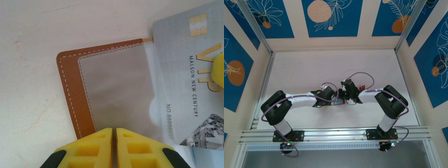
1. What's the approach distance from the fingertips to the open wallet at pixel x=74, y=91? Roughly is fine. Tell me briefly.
Approx. 0.01 meters.
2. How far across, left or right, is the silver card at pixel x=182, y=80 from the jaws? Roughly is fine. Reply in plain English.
0.04 meters to the right to line up with the silver card at pixel x=182, y=80.
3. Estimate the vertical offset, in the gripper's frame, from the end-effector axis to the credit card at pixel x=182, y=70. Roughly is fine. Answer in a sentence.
I'd say 0.04 meters up.
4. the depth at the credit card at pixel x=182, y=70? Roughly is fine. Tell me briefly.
About 0.09 meters.
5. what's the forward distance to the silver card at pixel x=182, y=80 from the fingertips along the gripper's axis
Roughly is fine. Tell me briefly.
Looks like 0.01 meters.
